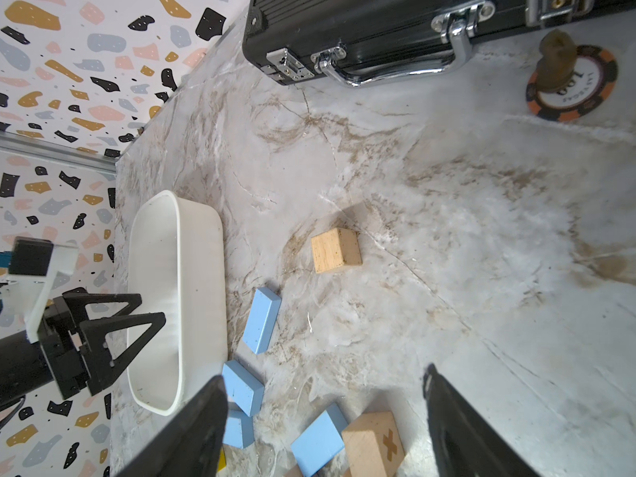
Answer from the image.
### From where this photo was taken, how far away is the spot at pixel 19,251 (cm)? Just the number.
25.8

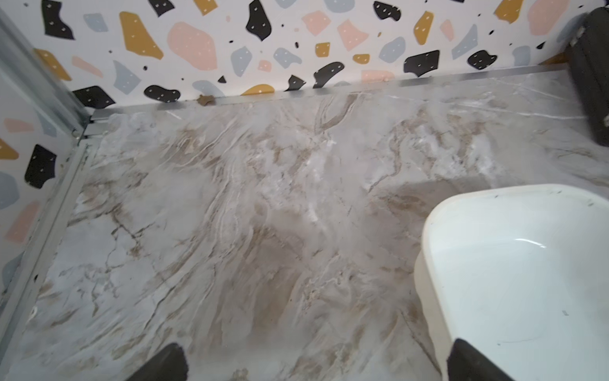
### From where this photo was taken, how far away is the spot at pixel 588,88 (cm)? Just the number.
32.6

